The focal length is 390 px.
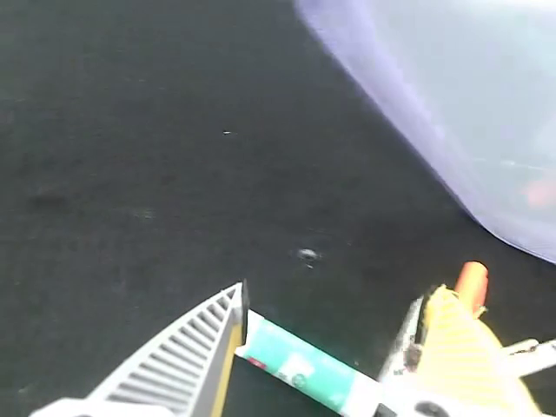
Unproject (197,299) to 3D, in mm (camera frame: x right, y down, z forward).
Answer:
(-45, 50, 219)

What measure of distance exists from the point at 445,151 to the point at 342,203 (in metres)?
0.101

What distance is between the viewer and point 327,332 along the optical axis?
213 millimetres

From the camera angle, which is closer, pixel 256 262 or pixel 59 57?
pixel 256 262

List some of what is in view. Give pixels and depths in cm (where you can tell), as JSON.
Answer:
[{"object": "pouch", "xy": [451, 105]}, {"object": "teal-and-white stick", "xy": [304, 369], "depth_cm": 19.4}]

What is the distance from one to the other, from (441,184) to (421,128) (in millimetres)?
59

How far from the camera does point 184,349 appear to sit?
96mm

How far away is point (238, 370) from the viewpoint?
198mm

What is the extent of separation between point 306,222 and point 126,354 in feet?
0.421

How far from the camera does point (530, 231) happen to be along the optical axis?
0.262 meters

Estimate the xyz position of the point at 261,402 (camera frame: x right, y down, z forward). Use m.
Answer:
(-0.008, 0.093, 0.190)

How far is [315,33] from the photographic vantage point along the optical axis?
37.9cm

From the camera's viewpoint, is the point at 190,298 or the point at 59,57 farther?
the point at 59,57

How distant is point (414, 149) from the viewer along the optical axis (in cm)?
30.1

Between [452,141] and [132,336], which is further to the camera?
[452,141]

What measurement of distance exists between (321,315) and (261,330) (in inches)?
1.44

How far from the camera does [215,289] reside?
224mm

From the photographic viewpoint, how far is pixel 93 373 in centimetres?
19.3
